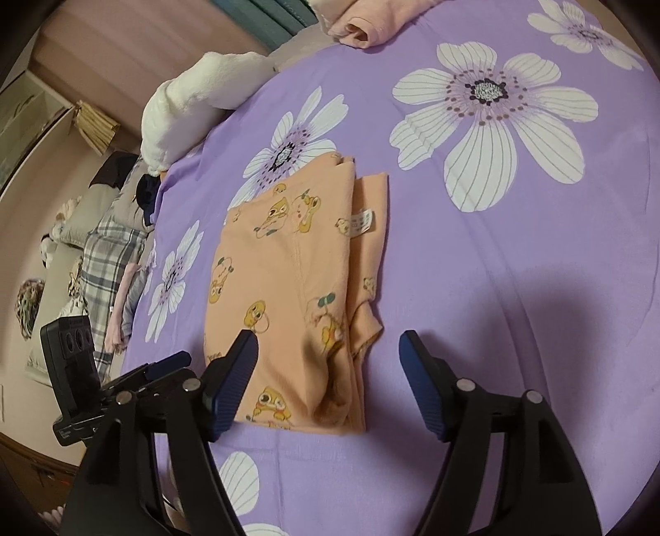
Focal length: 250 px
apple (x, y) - No apple in view
